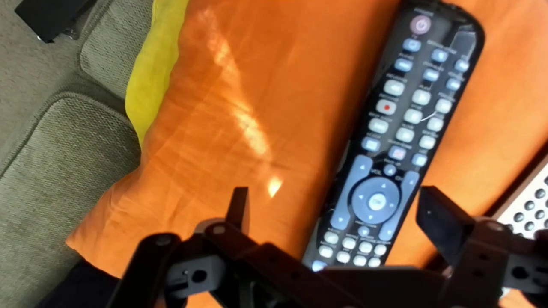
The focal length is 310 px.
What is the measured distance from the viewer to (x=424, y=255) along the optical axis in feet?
0.665

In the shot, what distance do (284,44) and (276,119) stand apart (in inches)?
1.58

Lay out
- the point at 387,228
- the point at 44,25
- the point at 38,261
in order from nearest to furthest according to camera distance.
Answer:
1. the point at 387,228
2. the point at 38,261
3. the point at 44,25

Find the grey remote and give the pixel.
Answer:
[537, 205]

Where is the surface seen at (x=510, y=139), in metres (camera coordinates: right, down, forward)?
(0.138, -0.010, 0.185)

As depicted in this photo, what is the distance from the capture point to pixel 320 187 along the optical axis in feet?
0.608

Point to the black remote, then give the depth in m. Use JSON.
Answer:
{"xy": [391, 137], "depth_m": 0.156}

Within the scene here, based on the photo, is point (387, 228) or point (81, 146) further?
point (81, 146)

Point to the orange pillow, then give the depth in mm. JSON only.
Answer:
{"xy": [278, 102], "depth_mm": 173}

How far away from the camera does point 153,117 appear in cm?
29.8

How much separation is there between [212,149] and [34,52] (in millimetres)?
808

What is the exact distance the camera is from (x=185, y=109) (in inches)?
7.35

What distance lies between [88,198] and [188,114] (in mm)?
292

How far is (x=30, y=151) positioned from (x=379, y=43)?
0.410 m

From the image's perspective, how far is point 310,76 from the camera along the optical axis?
0.168 meters

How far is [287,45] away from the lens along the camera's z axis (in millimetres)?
164

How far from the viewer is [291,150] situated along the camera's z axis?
0.180 m

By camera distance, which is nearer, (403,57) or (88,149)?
(403,57)

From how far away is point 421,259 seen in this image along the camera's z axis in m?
0.204

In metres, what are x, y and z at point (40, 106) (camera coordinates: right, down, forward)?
(-0.274, -0.059, 0.367)
